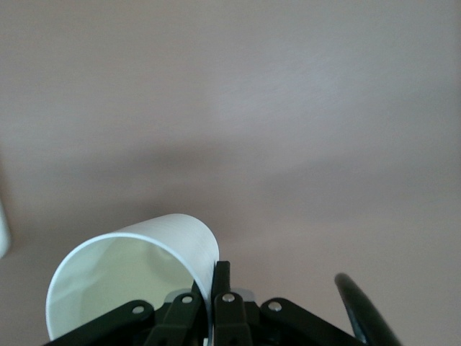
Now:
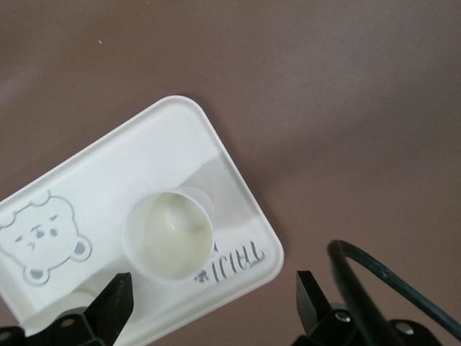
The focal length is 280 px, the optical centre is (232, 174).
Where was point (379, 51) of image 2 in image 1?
[143, 114]
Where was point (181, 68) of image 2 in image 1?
out of view
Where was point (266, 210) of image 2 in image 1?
[9, 206]
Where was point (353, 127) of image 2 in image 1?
[102, 167]
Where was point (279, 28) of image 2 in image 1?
[65, 57]
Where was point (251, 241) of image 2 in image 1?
out of view
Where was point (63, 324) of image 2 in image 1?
on the gripper
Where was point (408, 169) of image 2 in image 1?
[137, 219]
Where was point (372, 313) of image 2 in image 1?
on the gripper
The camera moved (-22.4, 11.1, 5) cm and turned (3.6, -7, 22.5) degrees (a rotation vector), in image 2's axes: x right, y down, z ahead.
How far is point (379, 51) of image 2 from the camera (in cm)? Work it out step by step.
Same point in image 1: (143, 114)
Lens distortion: small
Corrected for the turn = (143, 114) rotated by (-3.6, 7, -22.5) degrees = (167, 164)
Shift in x = 167 - 379 = -212 px
Pixels from centre = 167 - 232 = -65 px
Depth = (focal length * move right - pixels from centre * move ahead) / shift = (280 * (-22.4) - (-65) * 5) / (-212) = (-6272 - (-325)) / (-212) = -5947 / (-212) = 28.1 cm
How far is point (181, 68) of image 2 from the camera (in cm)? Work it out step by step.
Same point in image 1: out of view, so can't triangulate
Depth by eye: about 29.0 cm
